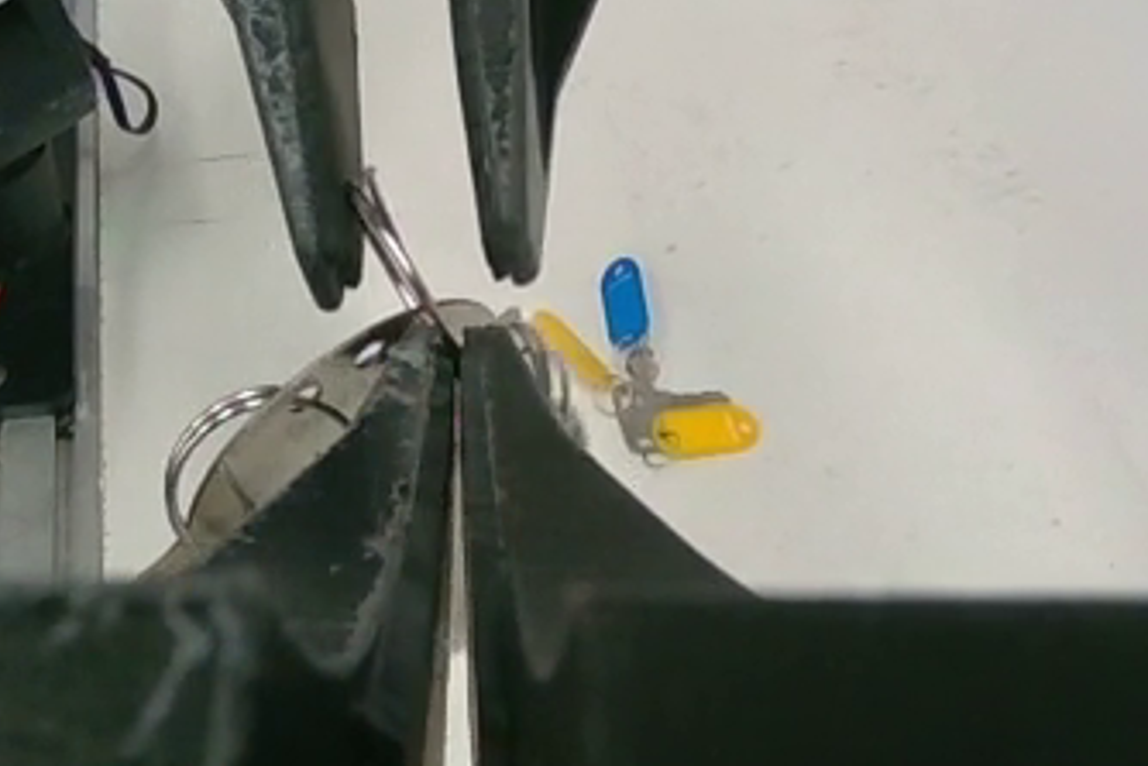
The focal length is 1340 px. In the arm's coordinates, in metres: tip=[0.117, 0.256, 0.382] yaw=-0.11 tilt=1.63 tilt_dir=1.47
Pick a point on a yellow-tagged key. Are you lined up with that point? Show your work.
Yellow-tagged key: at (692, 427)
Where the gripper would land if it went straight down: below the picture
Gap right in the picture ≈ 0.126 m
Gap up in the picture ≈ 0.233 m
Picture right, in the arm's axes = (cos(yaw), sin(yaw)) = (cos(-0.11), sin(-0.11)) = (0.994, -0.110)
Picture up, in the arm's axes = (-sin(yaw), cos(yaw)) = (0.110, 0.994)
Move = gap right · picture right + gap up · picture up = 0.126 · (0.994, -0.110) + 0.233 · (0.110, 0.994) = (0.151, 0.218) m
Target = tip + move = (0.117, 0.256) + (0.151, 0.218) = (0.268, 0.474) m
Length of the move = √(0.151² + 0.218²) = 0.265 m
Lined up (within 0.02 m)? 0.265 ≥ 0.02, so no
